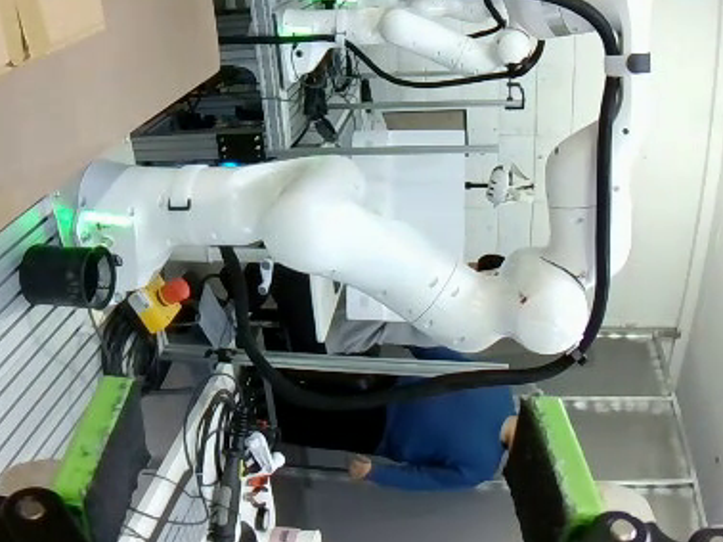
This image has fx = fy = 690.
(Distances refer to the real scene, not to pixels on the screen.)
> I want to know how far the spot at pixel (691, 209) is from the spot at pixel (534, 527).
Between the spot at pixel (691, 209) and the spot at pixel (534, 527), the distance is 4.388 m.
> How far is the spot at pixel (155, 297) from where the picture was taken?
The image puts the spot at pixel (155, 297) at a depth of 1.015 m.
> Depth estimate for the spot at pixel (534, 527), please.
The spot at pixel (534, 527) appears at a camera distance of 0.122 m.
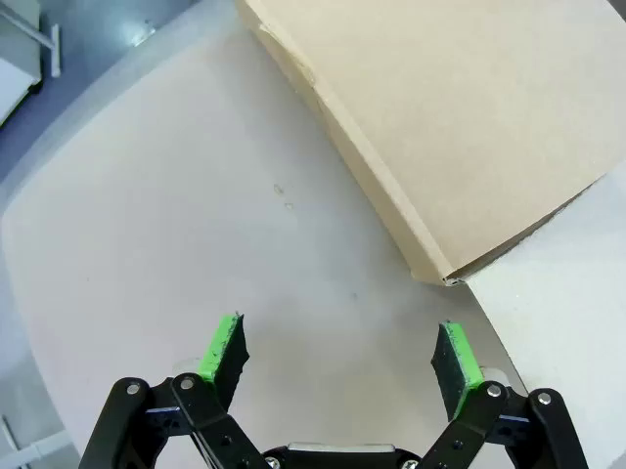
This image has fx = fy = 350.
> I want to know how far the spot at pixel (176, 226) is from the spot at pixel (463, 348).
Between the spot at pixel (176, 226) and the spot at pixel (463, 348), the distance is 0.223 m.
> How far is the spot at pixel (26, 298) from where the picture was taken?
The image puts the spot at pixel (26, 298) at a depth of 0.288 m.
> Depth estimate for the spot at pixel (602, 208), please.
The spot at pixel (602, 208) appears at a camera distance of 0.205 m.
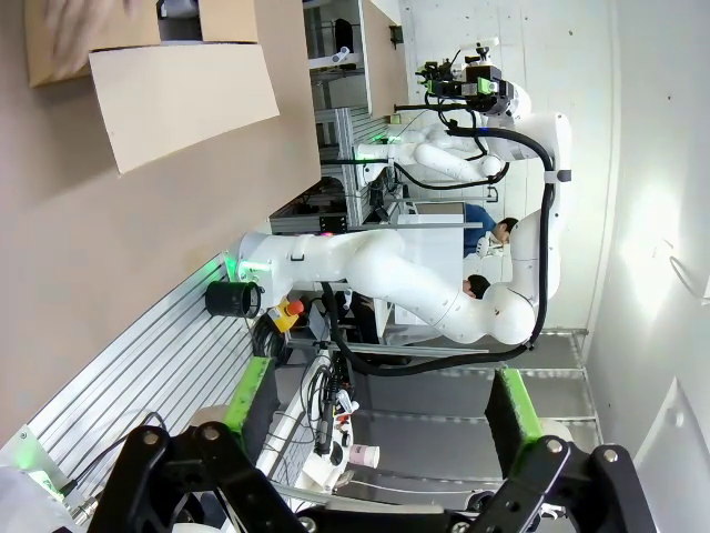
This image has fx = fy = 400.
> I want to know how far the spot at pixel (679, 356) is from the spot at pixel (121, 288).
Between the spot at pixel (679, 356) and the spot at pixel (121, 288), the distance is 2.960 m.
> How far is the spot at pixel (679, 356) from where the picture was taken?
The image puts the spot at pixel (679, 356) at a depth of 2.012 m.
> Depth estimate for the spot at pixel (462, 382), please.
The spot at pixel (462, 382) appears at a camera distance of 3.825 m.
